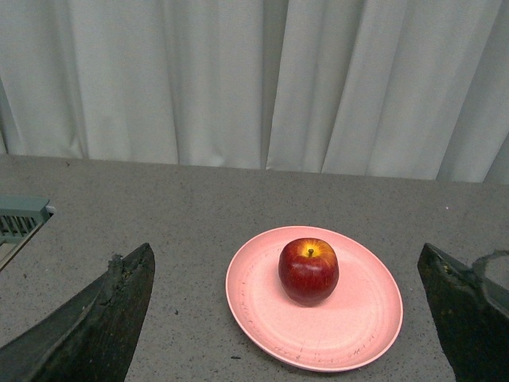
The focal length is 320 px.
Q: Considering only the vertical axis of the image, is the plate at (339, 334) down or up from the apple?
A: Down
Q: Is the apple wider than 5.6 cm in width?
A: Yep
